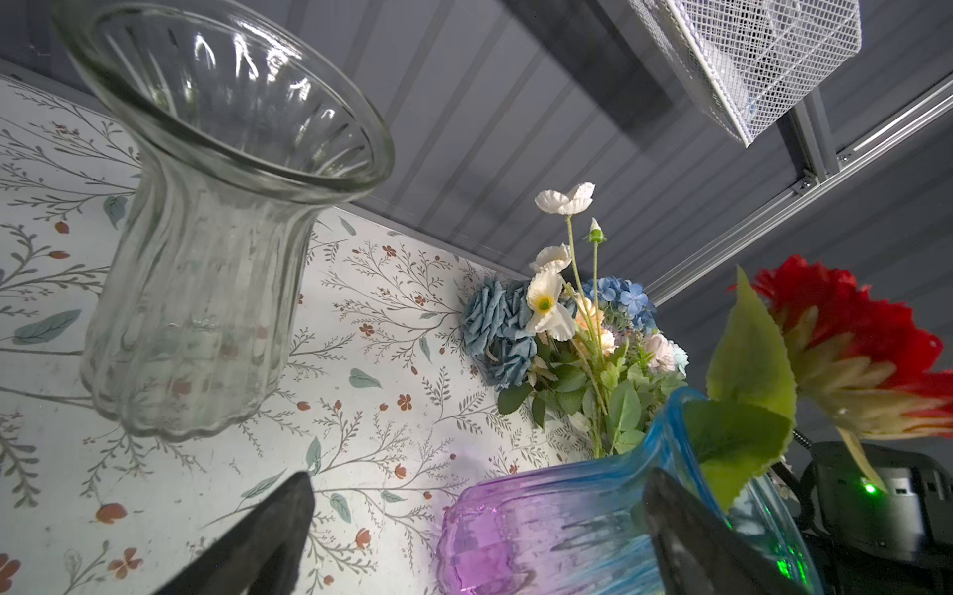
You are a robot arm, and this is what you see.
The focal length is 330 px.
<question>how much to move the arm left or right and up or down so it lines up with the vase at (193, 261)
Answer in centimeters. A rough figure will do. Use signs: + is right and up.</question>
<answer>(-11, +4)</answer>
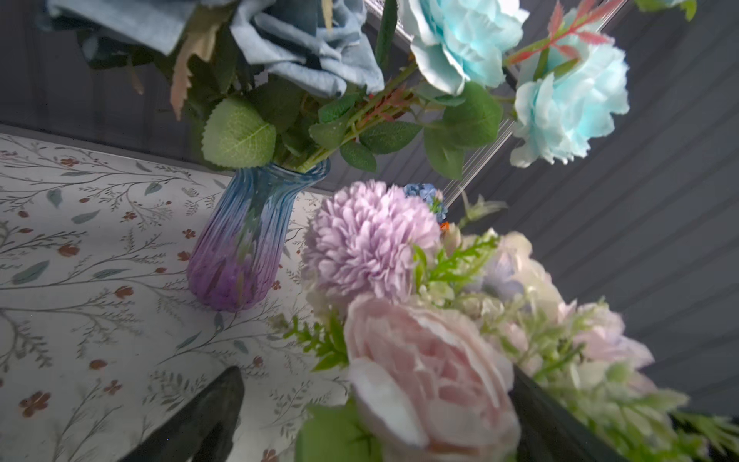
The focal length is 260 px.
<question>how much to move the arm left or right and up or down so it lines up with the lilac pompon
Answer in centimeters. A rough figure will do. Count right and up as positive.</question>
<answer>(+0, +4)</answer>
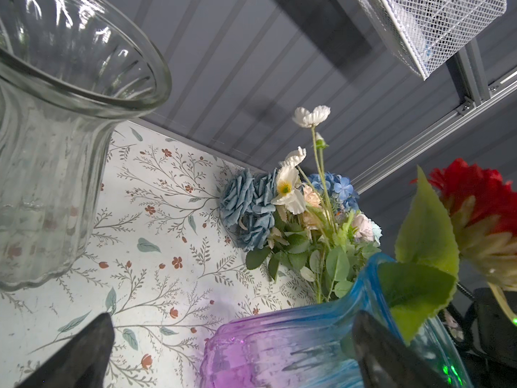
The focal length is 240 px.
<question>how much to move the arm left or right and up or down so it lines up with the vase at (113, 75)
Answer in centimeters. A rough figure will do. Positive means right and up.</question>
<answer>(-8, +8)</answer>
